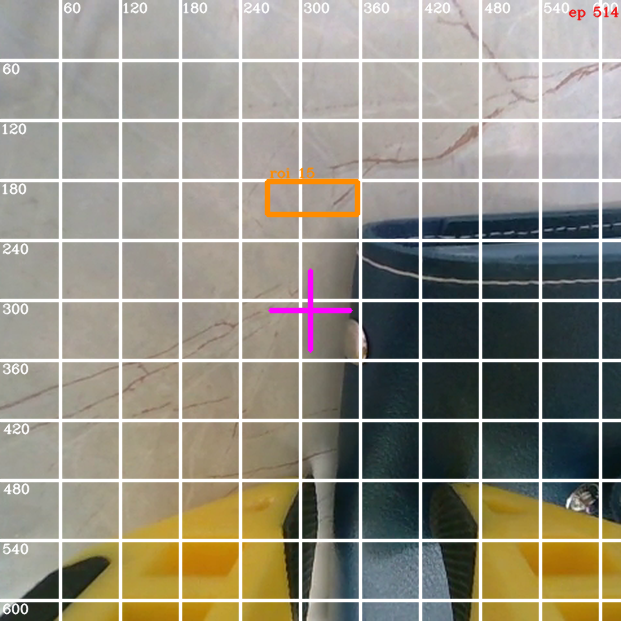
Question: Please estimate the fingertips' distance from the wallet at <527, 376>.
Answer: ~3.6 cm

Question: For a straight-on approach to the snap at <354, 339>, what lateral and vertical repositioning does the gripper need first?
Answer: left 0.4 cm, up 3.4 cm

